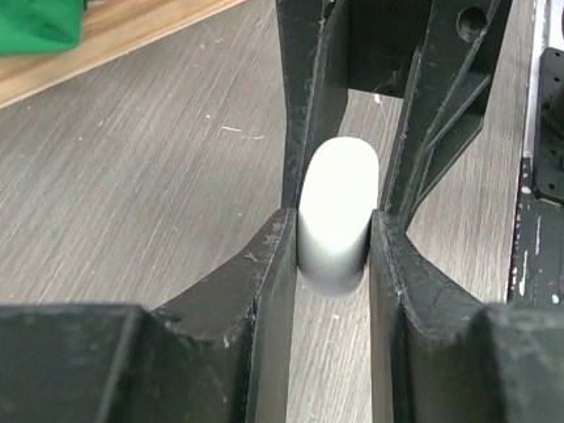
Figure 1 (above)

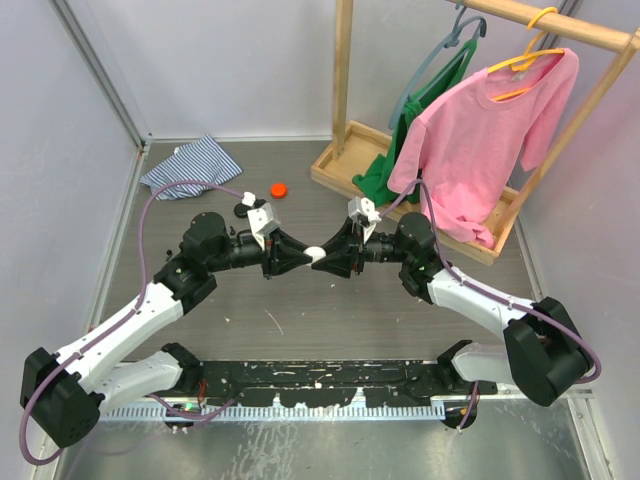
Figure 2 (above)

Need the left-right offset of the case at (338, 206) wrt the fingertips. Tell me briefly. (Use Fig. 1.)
3 millimeters to the right or so.
